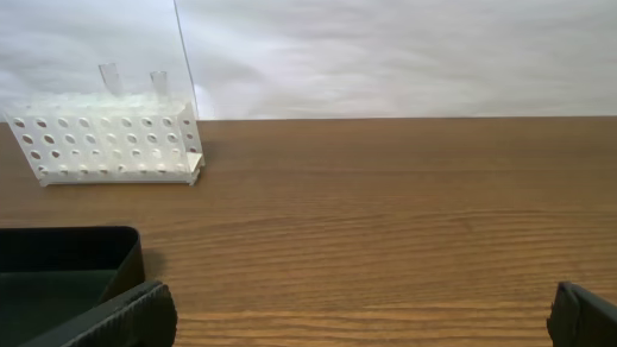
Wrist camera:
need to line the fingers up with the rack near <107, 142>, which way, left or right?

left

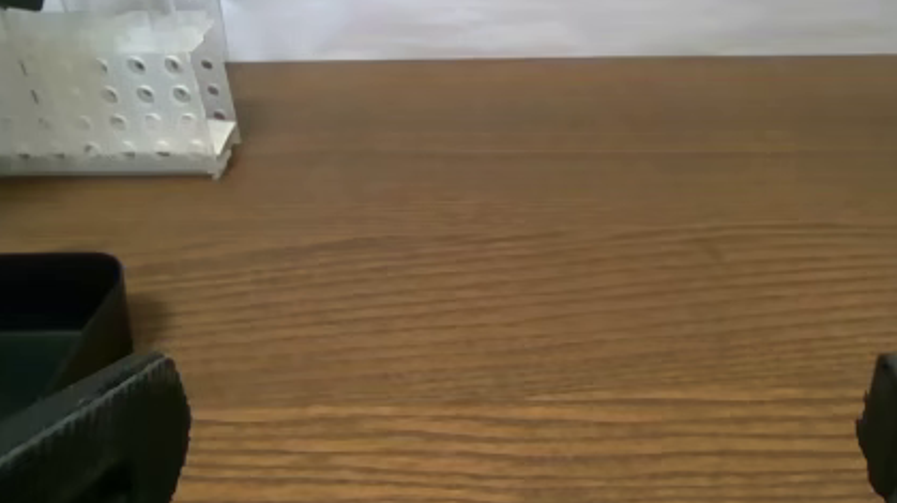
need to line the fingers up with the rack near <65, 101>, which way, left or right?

left

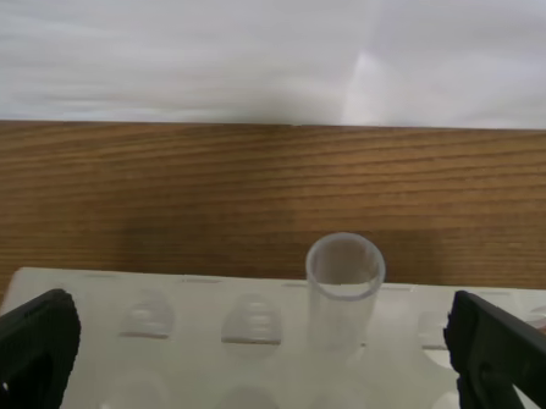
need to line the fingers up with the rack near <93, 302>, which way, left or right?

left

